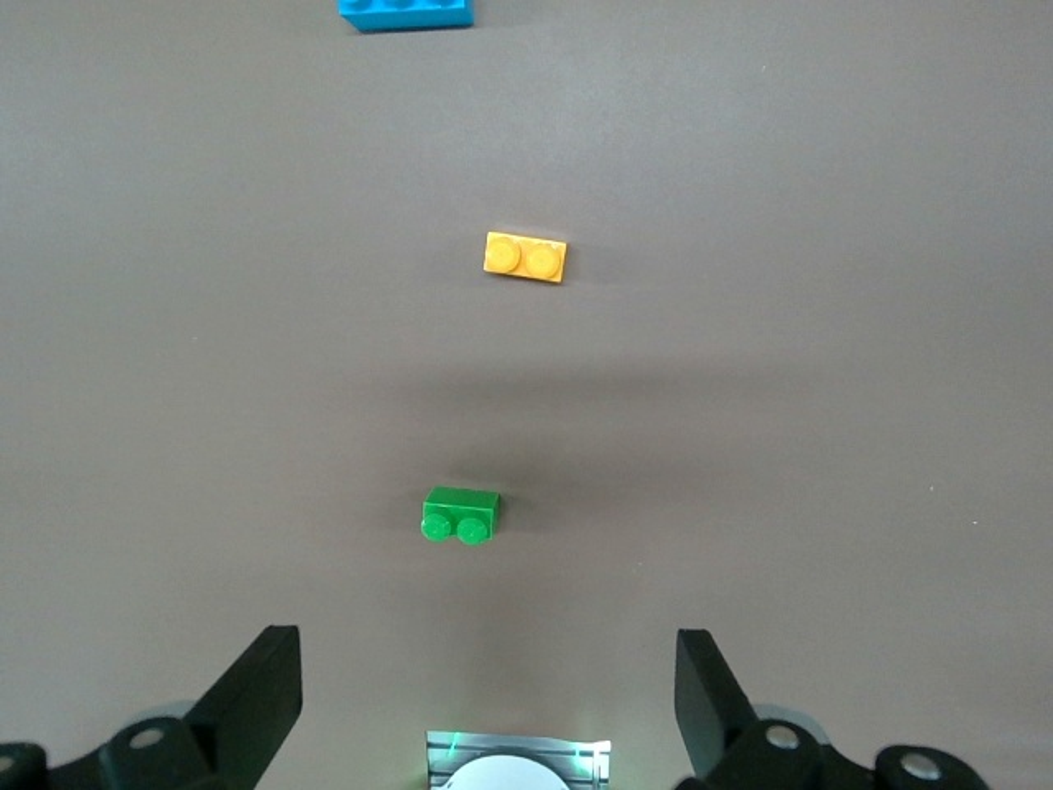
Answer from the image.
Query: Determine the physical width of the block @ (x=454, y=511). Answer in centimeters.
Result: 6.6 cm.
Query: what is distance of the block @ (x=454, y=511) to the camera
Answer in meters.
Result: 0.562 m.
